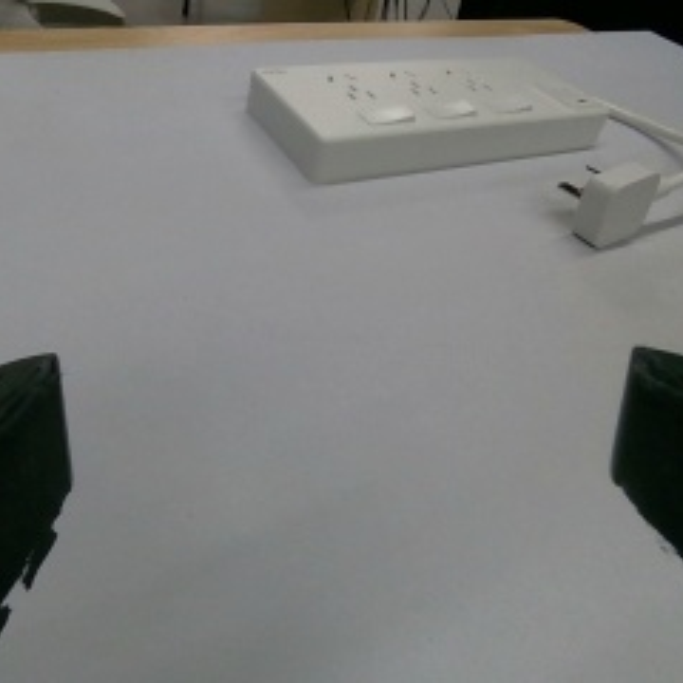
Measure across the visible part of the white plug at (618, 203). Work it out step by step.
Physical size ≈ 4.3 cm
Endpoints: (576, 216), (655, 192)
Size in pixels = sqrt((655 - 576)^2 + (216 - 192)^2) = 83 px
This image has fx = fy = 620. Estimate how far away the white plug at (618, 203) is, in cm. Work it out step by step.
Depth = focal length * physical size / size in pixels = 620 * 4.3 / 83 = 32.1 cm
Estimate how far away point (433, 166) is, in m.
0.348
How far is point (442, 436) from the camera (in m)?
0.212
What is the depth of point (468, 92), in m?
0.373
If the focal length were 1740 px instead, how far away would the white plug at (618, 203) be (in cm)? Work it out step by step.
Depth = focal length * physical size / size in pixels = 1740 * 4.3 / 83 = 90.1 cm
